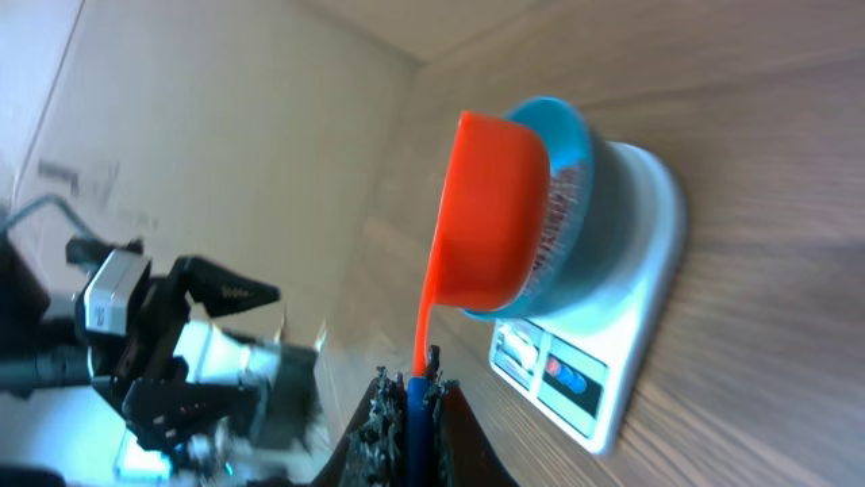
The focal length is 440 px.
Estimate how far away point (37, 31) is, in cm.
79.1
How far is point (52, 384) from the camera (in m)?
0.32
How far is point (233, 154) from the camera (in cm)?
95.0
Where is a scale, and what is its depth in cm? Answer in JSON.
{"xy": [565, 352], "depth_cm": 33.6}
